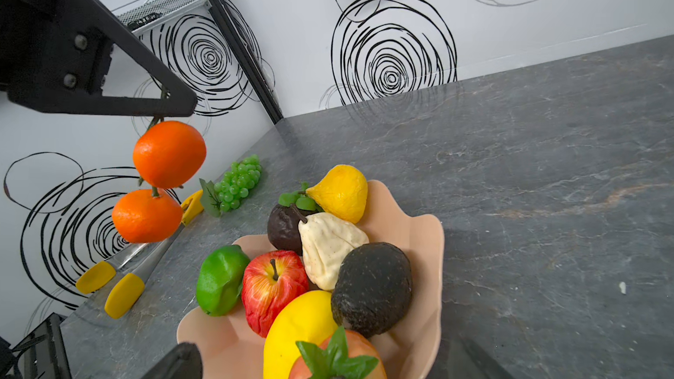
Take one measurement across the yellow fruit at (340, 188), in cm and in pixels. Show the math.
Real span ≈ 5.0 cm
Edge pixels: (325, 175), (364, 210)
Span in the image = √((364 - 325)² + (210 - 175)²) = 52 px
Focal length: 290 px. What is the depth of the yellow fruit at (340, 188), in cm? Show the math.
Distance = focal length · real span / span in the image = 290 · 5.0 / 52 = 27.9 cm
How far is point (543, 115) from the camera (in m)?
0.370
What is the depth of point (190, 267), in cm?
49.5
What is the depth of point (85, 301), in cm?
58.6
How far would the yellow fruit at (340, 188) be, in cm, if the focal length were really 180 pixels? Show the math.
Distance = focal length · real span / span in the image = 180 · 5.0 / 52 = 17.3 cm
